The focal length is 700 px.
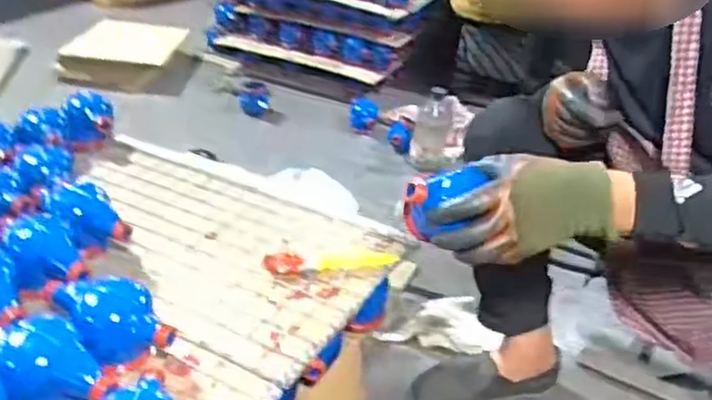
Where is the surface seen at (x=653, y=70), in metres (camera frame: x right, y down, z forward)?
(0.372, -0.162, 0.876)

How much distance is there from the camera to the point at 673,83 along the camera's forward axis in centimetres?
83.4

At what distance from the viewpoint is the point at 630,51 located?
2.923ft

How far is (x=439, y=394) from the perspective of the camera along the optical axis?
3.741ft

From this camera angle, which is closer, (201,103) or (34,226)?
(34,226)

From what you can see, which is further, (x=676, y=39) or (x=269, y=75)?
(x=269, y=75)

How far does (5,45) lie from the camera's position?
7.623 ft

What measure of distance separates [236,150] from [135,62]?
0.478 metres

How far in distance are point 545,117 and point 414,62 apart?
5.002ft

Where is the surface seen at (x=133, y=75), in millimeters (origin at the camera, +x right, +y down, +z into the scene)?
(-706, -397, 2222)

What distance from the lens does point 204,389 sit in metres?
0.745

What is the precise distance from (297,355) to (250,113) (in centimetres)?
142.3

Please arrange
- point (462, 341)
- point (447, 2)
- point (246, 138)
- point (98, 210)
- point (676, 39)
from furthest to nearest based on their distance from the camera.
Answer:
point (447, 2)
point (246, 138)
point (462, 341)
point (98, 210)
point (676, 39)

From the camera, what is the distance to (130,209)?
3.368ft

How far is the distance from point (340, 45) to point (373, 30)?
156 millimetres

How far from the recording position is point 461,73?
2.360 m

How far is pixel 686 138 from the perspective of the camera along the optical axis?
2.745 feet

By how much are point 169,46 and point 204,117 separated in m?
0.297

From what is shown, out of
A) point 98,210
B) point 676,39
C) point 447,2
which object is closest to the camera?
point 676,39

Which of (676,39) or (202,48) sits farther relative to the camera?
(202,48)

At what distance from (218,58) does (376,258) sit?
1596 millimetres

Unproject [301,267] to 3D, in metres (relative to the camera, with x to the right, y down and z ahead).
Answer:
(-0.072, 0.090, 0.929)

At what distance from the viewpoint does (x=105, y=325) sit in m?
0.734
